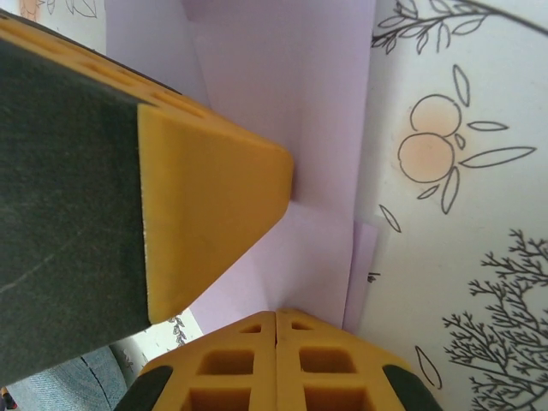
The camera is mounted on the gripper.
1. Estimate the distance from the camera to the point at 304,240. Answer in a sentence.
The range from the camera to the point at 304,240 is 3.3 inches.
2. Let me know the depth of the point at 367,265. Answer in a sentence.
Relative to the camera, the point at 367,265 sits at a depth of 3.0 inches.
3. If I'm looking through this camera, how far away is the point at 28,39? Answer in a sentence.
From where the picture was taken, the point at 28,39 is about 1.8 inches away.
